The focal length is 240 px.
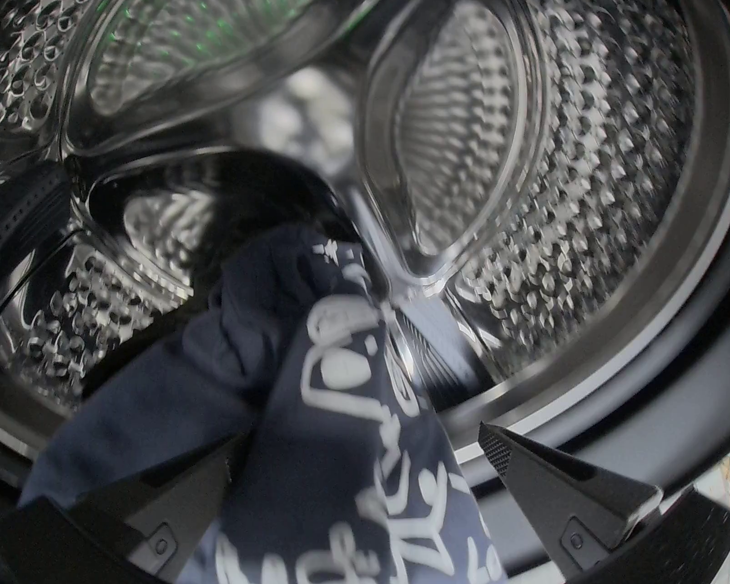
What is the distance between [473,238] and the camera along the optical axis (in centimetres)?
28.8

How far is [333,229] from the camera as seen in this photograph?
0.22m

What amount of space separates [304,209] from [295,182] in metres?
0.03

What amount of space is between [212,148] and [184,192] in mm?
61

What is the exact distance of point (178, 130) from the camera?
0.13 meters

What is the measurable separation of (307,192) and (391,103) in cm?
9.9

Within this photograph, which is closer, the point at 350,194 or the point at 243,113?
the point at 243,113

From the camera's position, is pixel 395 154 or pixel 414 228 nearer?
pixel 395 154

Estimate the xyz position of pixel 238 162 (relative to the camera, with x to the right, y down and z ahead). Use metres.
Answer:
(-0.100, -0.105, 0.163)

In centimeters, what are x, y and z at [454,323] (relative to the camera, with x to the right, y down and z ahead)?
(10.9, 3.7, 27.6)

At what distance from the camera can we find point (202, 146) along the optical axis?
146mm

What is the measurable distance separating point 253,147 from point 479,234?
0.870 ft

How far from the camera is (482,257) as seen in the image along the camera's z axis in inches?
11.04

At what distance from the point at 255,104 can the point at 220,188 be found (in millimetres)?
82

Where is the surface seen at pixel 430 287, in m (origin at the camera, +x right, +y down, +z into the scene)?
(0.088, -0.006, 0.308)

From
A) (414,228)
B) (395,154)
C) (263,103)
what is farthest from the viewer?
(414,228)

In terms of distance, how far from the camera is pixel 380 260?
0.843ft

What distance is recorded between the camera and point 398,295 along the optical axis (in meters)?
0.29

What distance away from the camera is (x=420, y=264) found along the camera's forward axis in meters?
0.29

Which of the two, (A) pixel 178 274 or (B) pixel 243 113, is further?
(A) pixel 178 274

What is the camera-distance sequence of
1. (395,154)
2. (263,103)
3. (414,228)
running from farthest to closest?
(414,228) → (395,154) → (263,103)

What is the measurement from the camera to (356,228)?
226 mm

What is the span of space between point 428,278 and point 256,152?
237 mm
